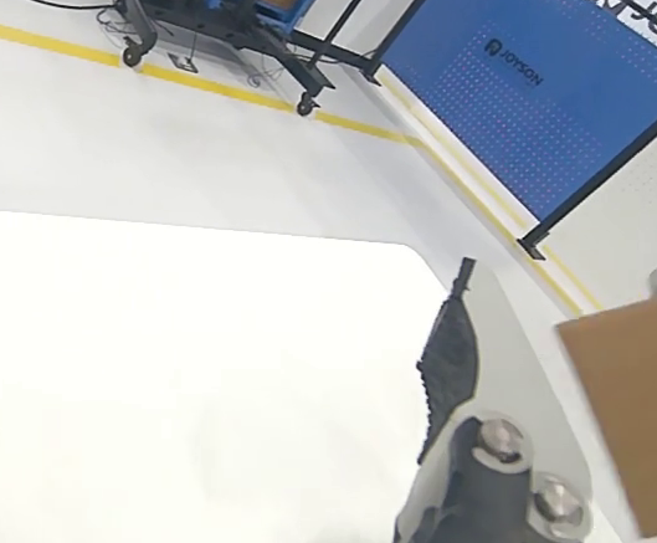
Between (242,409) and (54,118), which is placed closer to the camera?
(242,409)

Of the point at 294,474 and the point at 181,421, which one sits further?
the point at 294,474

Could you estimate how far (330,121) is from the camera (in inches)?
119.02

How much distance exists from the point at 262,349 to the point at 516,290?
8.313 feet

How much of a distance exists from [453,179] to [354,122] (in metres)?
0.69

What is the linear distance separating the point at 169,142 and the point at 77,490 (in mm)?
1715

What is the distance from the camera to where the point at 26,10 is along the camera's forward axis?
194.8cm

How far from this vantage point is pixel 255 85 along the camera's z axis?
2.75m

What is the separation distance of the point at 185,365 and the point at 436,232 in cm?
243.5

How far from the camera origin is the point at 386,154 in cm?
317.5

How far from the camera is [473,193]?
3.62 metres

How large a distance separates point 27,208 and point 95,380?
1069mm

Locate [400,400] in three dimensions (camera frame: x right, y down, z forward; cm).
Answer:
(7.3, 13.7, 67.8)

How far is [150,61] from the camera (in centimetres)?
225.5

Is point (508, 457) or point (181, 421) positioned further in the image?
point (181, 421)

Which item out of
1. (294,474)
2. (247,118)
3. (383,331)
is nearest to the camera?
(294,474)

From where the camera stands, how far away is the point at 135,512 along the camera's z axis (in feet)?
1.26

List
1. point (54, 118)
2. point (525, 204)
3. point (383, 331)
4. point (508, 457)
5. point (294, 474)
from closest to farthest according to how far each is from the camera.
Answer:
1. point (508, 457)
2. point (294, 474)
3. point (383, 331)
4. point (54, 118)
5. point (525, 204)

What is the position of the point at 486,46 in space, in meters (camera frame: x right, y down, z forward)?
(0.883, -1.278, 3.618)

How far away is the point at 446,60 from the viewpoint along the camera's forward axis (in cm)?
375.7

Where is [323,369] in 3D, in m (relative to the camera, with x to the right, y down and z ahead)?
(-0.006, 0.099, 0.623)

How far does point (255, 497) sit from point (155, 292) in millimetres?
192

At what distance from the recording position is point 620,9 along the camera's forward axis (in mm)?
3255
